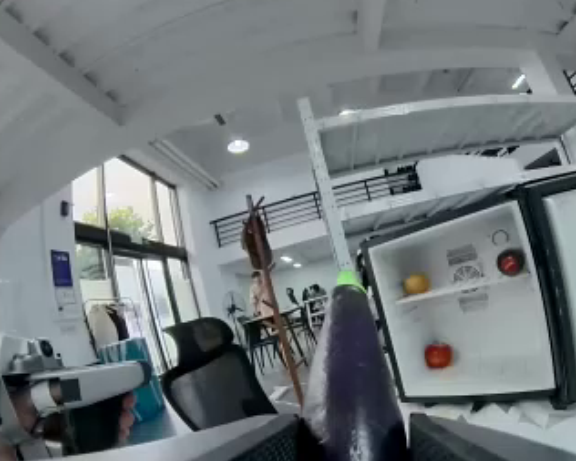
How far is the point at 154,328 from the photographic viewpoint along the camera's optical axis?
14.943 ft

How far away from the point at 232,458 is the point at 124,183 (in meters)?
5.96

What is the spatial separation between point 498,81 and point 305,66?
4.12 meters

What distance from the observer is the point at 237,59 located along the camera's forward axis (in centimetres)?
194.7

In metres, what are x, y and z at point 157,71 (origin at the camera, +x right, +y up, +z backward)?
(-0.953, 1.134, -1.877)

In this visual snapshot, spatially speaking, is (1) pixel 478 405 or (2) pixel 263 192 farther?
(2) pixel 263 192

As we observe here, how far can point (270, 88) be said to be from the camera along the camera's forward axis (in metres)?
1.91

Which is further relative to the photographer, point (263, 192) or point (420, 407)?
point (263, 192)

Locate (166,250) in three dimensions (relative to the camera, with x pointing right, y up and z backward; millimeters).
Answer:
(-2475, -354, -5615)

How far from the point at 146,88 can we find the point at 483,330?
98.92 inches

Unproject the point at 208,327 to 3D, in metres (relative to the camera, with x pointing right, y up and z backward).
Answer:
(-0.341, -0.389, -1.111)

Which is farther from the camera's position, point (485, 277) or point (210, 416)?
point (210, 416)

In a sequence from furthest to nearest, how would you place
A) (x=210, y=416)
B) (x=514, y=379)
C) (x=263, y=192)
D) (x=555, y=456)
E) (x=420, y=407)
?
(x=263, y=192), (x=210, y=416), (x=420, y=407), (x=514, y=379), (x=555, y=456)

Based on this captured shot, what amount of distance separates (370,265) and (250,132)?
561.9 cm

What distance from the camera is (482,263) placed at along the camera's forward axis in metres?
0.64

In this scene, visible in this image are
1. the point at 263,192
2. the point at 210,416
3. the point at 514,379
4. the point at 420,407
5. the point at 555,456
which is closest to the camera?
the point at 555,456

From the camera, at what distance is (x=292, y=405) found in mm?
1948

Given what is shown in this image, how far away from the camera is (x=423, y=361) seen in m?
0.69

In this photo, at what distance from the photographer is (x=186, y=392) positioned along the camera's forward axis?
0.87 metres

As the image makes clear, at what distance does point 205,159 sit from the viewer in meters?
6.35

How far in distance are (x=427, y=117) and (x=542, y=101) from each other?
0.69 m

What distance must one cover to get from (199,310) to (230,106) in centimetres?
504.3

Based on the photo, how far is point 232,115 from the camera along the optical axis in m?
5.15
